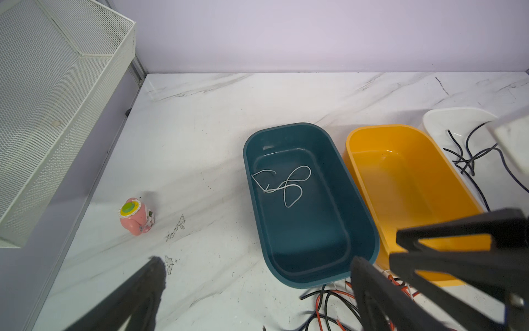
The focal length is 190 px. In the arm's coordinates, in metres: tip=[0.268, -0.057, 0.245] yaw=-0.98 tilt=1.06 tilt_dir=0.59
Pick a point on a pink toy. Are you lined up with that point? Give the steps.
Pink toy: pixel (136, 217)
Going straight down, the gripper lands at: (258, 289)
Offset right in the picture ≈ -0.187 m
Offset up in the picture ≈ 0.087 m
Picture right, in the arm's axes = (cos(yaw), sin(yaw)) = (cos(-0.98), sin(-0.98)) = (0.557, -0.830)
Picture up, in the arm's axes = (-sin(yaw), cos(yaw)) = (0.830, 0.557)
Move = offset right · picture right + offset up · picture up = -0.187 · (0.557, -0.830) + 0.087 · (0.830, 0.557) = (-0.032, 0.204) m
New position = tip + move = (0.268, -0.057) + (-0.032, 0.204) = (0.236, 0.147) m
Distance to move = √((-0.032)² + 0.204²) = 0.206 m
Lined up (within 0.02 m)? 0.206 ≥ 0.02, so no
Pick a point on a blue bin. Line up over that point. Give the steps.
Blue bin: pixel (313, 236)
Going straight down, the gripper lands at: (258, 289)
Offset right in the picture ≈ 0.092 m
Offset up in the picture ≈ 0.071 m
Picture right, in the arm's axes = (cos(yaw), sin(yaw)) = (cos(-0.98), sin(-0.98)) = (0.557, -0.830)
Picture up, in the arm's axes = (-sin(yaw), cos(yaw)) = (0.830, 0.557)
Move = offset right · picture right + offset up · picture up = 0.092 · (0.557, -0.830) + 0.071 · (0.830, 0.557) = (0.110, -0.037) m
New position = tip + move = (0.268, -0.057) + (0.110, -0.037) = (0.378, -0.094) m
Distance to move = √(0.110² + (-0.037)²) = 0.116 m
Lined up to begin with (within 0.02 m)? 0.116 ≥ 0.02, so no
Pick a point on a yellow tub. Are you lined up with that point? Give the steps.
Yellow tub: pixel (414, 191)
Going straight down, the gripper lands at: (258, 289)
Offset right in the picture ≈ 0.297 m
Offset up in the picture ≈ 0.145 m
Picture right, in the arm's axes = (cos(yaw), sin(yaw)) = (cos(-0.98), sin(-0.98)) = (0.557, -0.830)
Picture up, in the arm's axes = (-sin(yaw), cos(yaw)) = (0.830, 0.557)
Move = offset right · picture right + offset up · picture up = 0.297 · (0.557, -0.830) + 0.145 · (0.830, 0.557) = (0.286, -0.166) m
New position = tip + move = (0.268, -0.057) + (0.286, -0.166) = (0.554, -0.223) m
Distance to move = √(0.286² + (-0.166)²) = 0.331 m
Lined up (within 0.02 m)? 0.331 ≥ 0.02, so no
